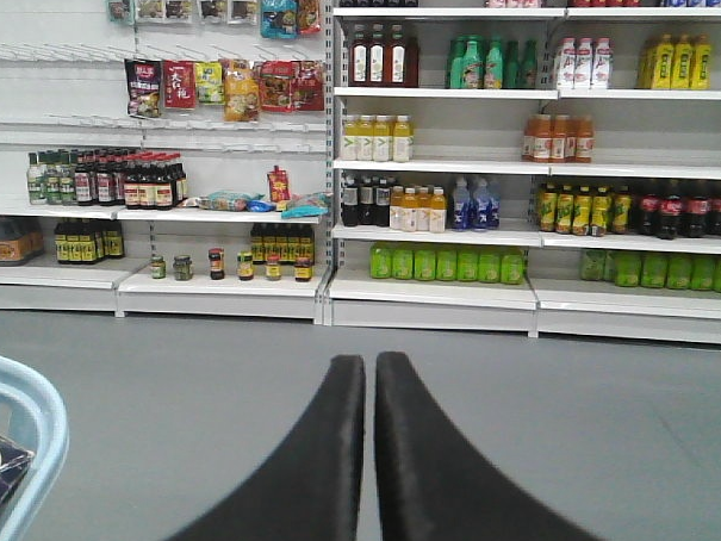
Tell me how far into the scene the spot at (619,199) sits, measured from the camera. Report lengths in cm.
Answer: 242.2 cm.
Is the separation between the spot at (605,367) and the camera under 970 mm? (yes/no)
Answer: No.
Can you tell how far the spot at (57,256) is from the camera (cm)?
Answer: 280.8 cm.
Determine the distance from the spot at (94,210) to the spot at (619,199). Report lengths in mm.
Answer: 2224 mm.
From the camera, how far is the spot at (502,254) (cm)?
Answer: 255.6 cm.
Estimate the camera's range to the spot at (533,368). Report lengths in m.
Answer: 2.207 m.
